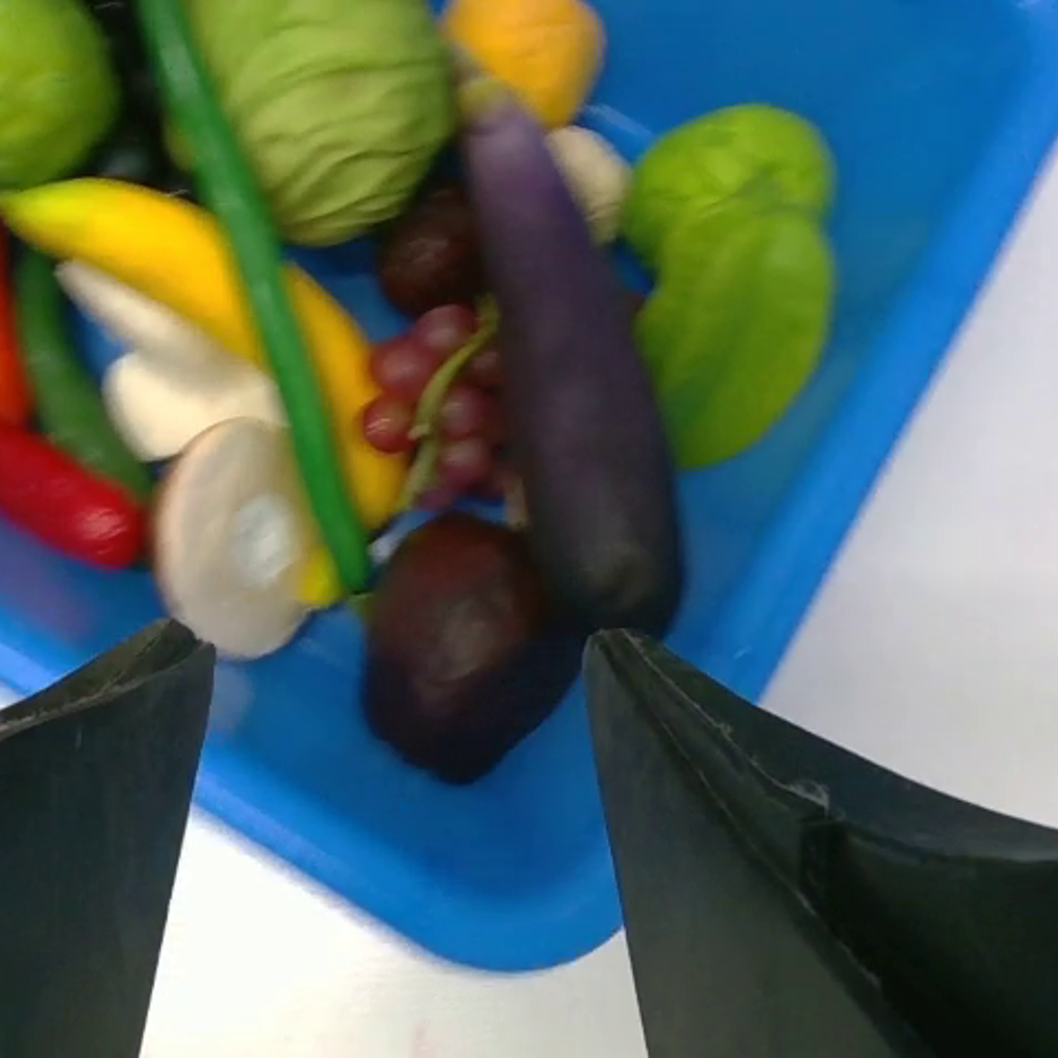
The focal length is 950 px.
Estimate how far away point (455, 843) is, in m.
0.262
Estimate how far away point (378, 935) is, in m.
0.352
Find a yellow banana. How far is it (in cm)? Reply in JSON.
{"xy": [164, 245], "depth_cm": 28.8}
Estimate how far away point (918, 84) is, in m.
0.274
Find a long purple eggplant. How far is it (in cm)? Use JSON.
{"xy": [576, 375], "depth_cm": 27.0}
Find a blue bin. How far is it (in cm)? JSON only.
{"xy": [924, 287], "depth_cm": 24.4}
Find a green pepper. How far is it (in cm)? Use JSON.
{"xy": [728, 287], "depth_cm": 26.9}
